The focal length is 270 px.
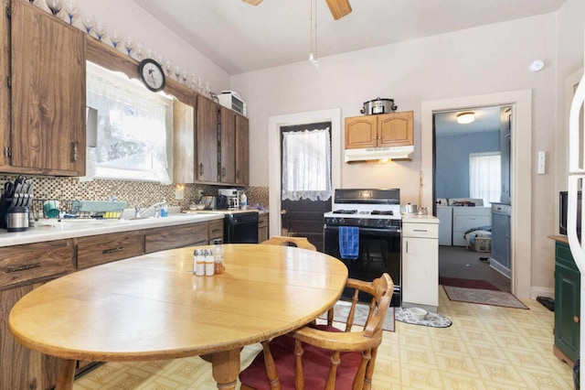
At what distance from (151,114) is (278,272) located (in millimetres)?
2557

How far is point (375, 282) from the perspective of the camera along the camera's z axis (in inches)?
44.3

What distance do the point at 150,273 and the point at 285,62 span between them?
140 inches

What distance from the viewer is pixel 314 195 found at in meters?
3.79

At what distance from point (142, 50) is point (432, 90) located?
10.6 ft

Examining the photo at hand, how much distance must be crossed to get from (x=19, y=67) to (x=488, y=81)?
4.13m

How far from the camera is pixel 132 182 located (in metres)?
2.65

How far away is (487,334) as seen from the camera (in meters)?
2.20

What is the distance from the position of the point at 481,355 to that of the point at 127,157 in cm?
340

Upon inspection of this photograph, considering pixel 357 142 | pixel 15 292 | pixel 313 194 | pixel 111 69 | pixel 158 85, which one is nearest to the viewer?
pixel 15 292

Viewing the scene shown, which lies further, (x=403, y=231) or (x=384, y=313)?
(x=403, y=231)

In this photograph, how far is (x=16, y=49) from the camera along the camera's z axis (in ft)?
5.19

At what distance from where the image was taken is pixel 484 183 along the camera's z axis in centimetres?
636

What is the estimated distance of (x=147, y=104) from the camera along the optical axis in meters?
2.88

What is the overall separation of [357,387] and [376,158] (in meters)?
2.76

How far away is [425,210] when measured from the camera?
3.13 m

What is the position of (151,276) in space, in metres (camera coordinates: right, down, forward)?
(-0.59, 0.34, 1.13)

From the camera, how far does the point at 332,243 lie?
2.95 m

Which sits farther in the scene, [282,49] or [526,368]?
[282,49]

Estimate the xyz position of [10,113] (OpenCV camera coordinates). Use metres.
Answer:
(-1.63, -0.47, 1.57)

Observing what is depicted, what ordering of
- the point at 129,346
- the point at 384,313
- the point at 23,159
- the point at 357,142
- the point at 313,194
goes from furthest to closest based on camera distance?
1. the point at 313,194
2. the point at 357,142
3. the point at 23,159
4. the point at 384,313
5. the point at 129,346

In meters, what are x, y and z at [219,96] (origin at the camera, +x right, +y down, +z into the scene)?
(-1.00, -1.35, 3.71)

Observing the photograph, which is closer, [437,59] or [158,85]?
[158,85]
